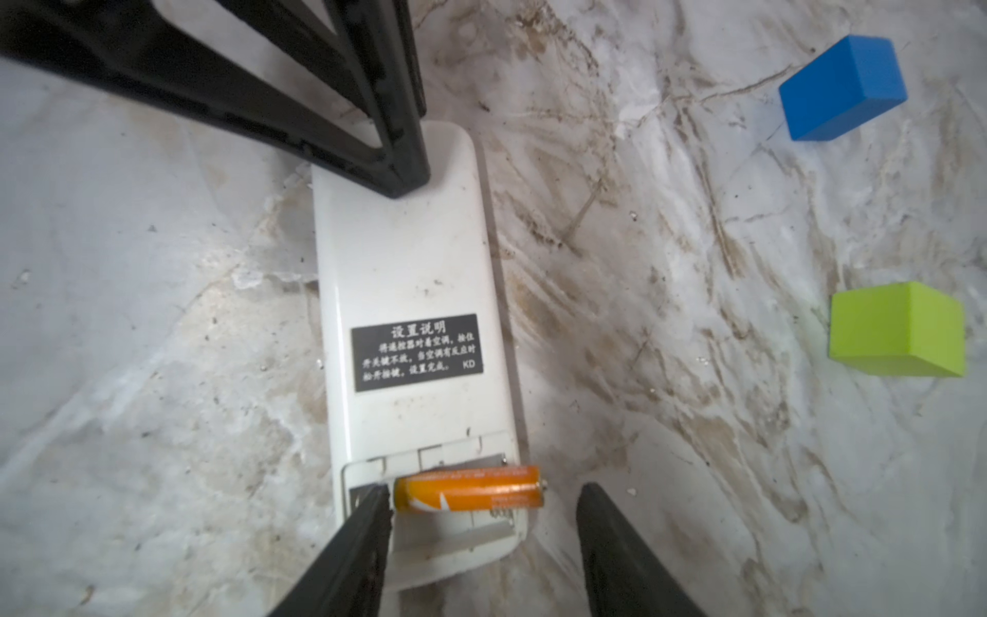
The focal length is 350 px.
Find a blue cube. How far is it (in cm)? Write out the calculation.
Position in the image: (848, 86)
Edges: (822, 54), (859, 124)
Apparent size = sqrt((859 - 822)^2 + (124 - 54)^2) = 79 px
Real size: about 3.6 cm
Depth = focal length * real size / apparent size = 350 * 3.6 / 79 = 15.9 cm
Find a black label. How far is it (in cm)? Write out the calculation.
Position in the image: (406, 352)
Edges: (353, 360), (479, 344)
Apparent size = sqrt((479 - 353)^2 + (360 - 344)^2) = 127 px
Real size: about 3.6 cm
Depth = focal length * real size / apparent size = 350 * 3.6 / 127 = 9.9 cm
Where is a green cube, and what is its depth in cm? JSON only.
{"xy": [896, 326], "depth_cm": 14.2}
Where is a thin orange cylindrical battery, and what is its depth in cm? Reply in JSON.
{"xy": [498, 487], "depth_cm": 9.4}
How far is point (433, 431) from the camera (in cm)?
9.9
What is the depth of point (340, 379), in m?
0.10
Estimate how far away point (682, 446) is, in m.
0.14
